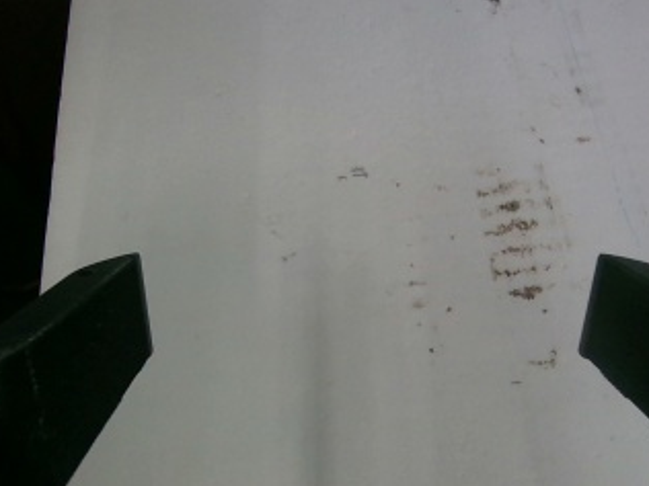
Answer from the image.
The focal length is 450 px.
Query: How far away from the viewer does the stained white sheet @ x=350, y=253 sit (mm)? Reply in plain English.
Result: The range from the camera to the stained white sheet @ x=350, y=253 is 225 mm.
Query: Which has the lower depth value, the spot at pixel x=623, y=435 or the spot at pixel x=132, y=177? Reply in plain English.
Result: Of the spot at pixel x=623, y=435 and the spot at pixel x=132, y=177, nearest the camera position is the spot at pixel x=623, y=435.
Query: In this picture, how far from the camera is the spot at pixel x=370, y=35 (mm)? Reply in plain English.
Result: The camera sees the spot at pixel x=370, y=35 at a depth of 263 mm.
